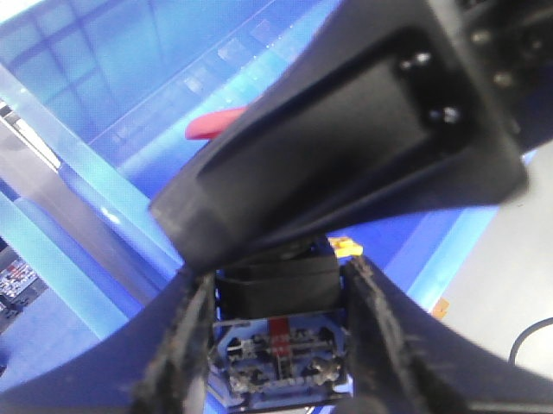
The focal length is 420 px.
Prompt: Measured from the camera, is point (21,65) farther than point (443,394)? Answer yes or no.
Response: Yes

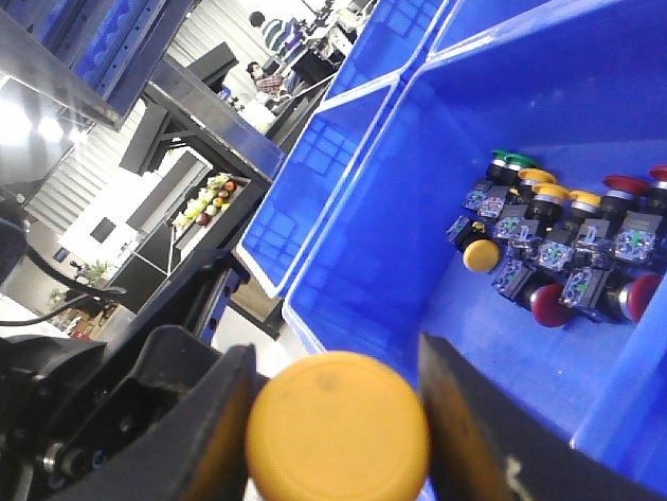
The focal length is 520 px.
Prompt: Measured from the camera, is point (245,428) farther than point (665,291)? Answer yes or no.
Response: No

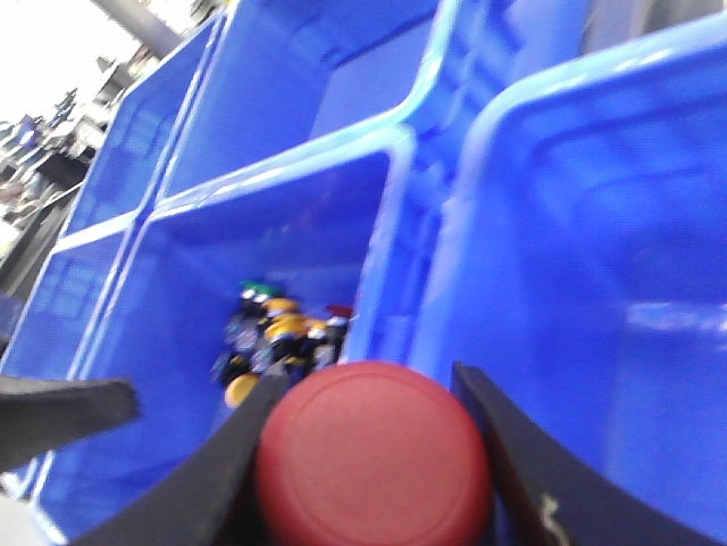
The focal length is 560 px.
Prompt: Measured from the camera, is point (444,372) farther than point (491,412)? Answer yes or no.
Response: Yes

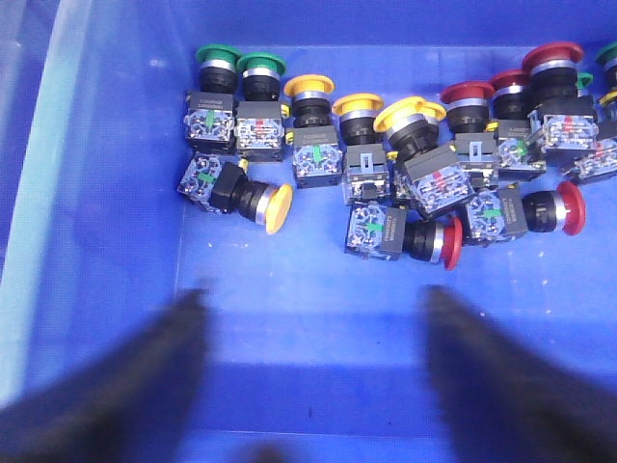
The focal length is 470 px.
Prompt: Measured from the camera, is point (509,51) farther than point (464,300)? Answer yes or no.
Response: Yes

